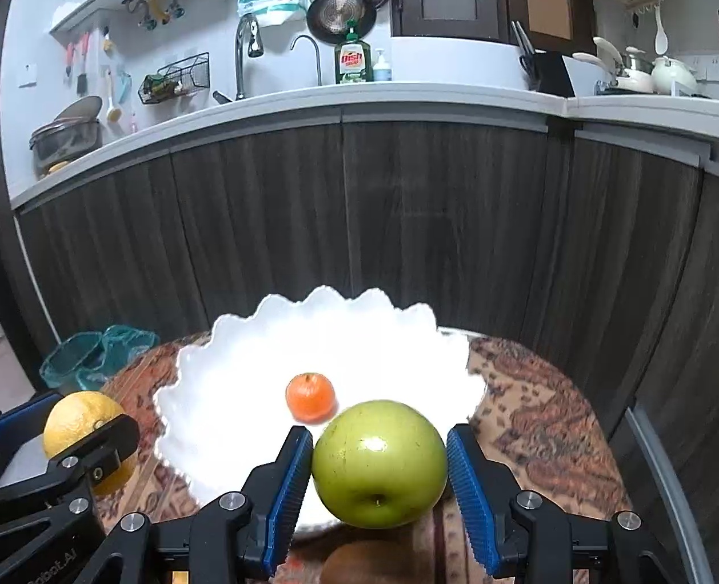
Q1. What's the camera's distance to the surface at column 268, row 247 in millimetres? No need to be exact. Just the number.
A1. 765

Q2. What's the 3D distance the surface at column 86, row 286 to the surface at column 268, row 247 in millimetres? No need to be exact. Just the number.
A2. 697

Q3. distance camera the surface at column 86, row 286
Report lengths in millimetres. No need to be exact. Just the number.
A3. 892

